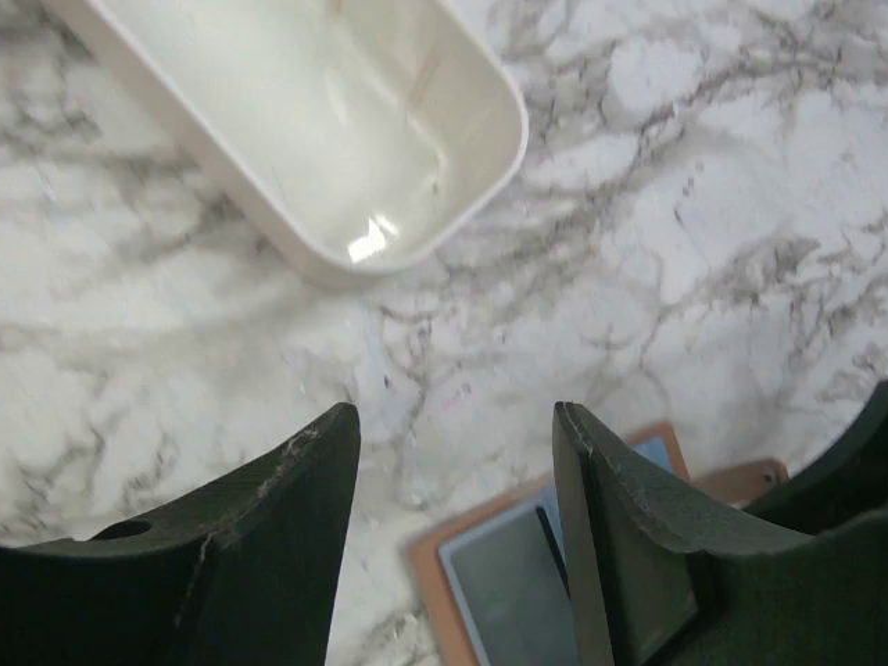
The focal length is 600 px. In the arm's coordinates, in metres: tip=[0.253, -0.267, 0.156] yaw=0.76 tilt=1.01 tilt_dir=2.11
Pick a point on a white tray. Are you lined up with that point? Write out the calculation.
White tray: pixel (337, 103)
Spot straight below the gripper: (369, 410)
Offset right in the image ≈ -0.019 m
Offset up in the image ≈ 0.145 m
Image right, in the arm's axes = (cos(yaw), sin(yaw)) = (cos(0.76), sin(0.76)) = (0.725, 0.689)
Image up, in the arm's axes = (-sin(yaw), cos(yaw)) = (-0.689, 0.725)
Move = offset right × image right + offset up × image up = -0.019 × (0.725, 0.689) + 0.145 × (-0.689, 0.725) = (-0.114, 0.092) m
Goal = tip + move = (0.253, -0.267) + (-0.114, 0.092) = (0.139, -0.175) m
Length of the move = √((-0.114)² + 0.092²) = 0.146 m
Lined up (within 0.02 m)? 0.146 ≥ 0.02, so no
